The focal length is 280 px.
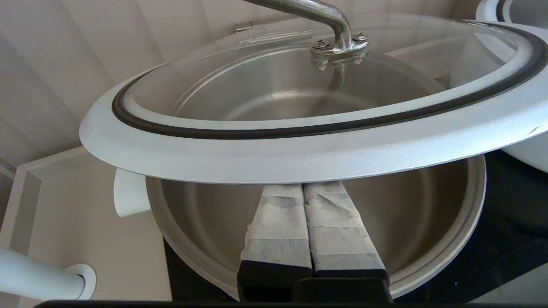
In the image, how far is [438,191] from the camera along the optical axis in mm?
292

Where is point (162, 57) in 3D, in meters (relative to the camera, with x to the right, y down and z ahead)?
(-0.154, -0.138, 0.381)

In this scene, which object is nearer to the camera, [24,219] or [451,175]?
[451,175]

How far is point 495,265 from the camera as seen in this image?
0.960 feet

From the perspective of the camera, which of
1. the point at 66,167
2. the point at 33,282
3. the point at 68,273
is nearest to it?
the point at 33,282

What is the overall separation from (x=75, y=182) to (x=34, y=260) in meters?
0.171

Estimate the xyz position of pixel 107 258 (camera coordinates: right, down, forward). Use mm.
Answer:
(-209, 126, 347)

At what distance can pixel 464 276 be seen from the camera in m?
0.289

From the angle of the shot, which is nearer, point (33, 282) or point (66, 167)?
point (33, 282)

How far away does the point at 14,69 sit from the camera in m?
0.331

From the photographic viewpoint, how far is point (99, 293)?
321 millimetres

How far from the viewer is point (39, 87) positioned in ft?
1.164

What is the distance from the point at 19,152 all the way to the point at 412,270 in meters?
0.530

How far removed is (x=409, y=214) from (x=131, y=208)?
0.296 metres

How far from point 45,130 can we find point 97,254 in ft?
0.659

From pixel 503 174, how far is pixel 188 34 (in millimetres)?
446

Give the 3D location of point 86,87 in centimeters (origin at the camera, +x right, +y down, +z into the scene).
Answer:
(-25.4, -9.6, 37.5)

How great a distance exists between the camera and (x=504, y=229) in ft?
1.030

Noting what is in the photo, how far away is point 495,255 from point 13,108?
1.993 feet

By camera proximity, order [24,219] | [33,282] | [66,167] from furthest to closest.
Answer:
[66,167] → [24,219] → [33,282]

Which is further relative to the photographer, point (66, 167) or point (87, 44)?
point (66, 167)

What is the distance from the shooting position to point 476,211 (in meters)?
0.221

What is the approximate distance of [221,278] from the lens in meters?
0.204
